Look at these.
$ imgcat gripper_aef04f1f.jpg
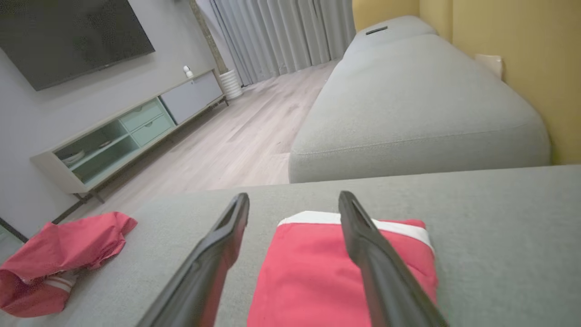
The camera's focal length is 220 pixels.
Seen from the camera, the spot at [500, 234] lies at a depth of 213mm.
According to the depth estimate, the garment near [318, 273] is 187mm from the camera.
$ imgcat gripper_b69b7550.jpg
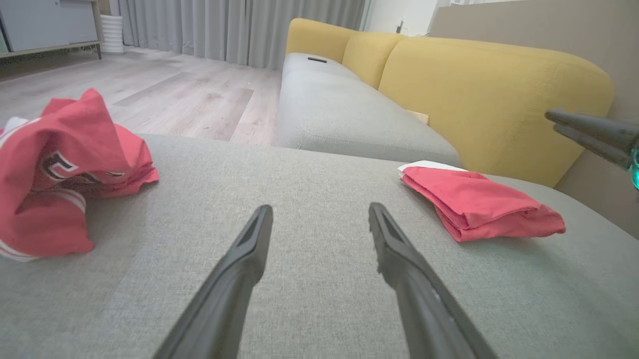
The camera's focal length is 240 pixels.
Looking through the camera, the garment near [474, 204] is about 301mm away.
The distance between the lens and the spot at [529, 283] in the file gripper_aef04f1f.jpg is 172mm.
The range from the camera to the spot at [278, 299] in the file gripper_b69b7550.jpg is 202mm.
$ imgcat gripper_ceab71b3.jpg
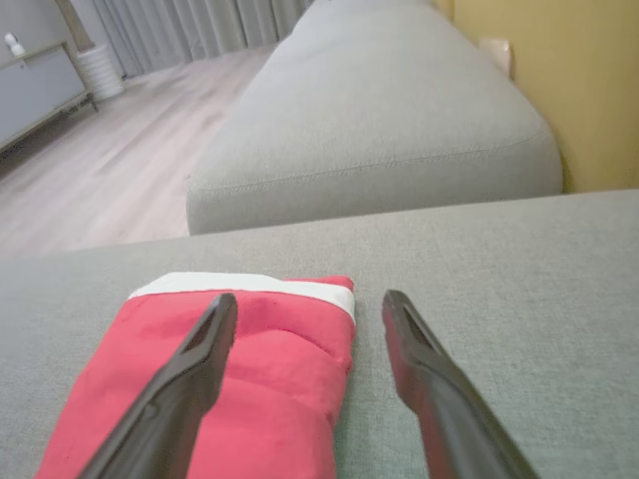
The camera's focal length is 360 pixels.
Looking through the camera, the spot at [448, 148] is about 498mm away.
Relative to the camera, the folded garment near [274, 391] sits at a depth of 150mm.
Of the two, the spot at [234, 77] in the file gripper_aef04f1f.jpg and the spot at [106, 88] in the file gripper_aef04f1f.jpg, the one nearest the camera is the spot at [106, 88] in the file gripper_aef04f1f.jpg.
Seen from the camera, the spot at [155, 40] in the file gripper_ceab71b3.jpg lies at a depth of 3545mm.
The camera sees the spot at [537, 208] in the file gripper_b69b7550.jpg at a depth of 279mm.
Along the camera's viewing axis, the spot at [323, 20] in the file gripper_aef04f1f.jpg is 3137mm out.
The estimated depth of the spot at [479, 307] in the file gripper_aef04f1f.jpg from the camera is 171mm.
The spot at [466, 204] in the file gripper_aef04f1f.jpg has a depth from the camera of 257mm.
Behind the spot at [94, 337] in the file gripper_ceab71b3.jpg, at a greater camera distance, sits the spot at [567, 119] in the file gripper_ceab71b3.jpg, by 248mm.
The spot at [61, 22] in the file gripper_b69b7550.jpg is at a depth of 1728mm.
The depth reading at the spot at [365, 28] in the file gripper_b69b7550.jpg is 3037mm.
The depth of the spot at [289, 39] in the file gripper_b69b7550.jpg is 2647mm.
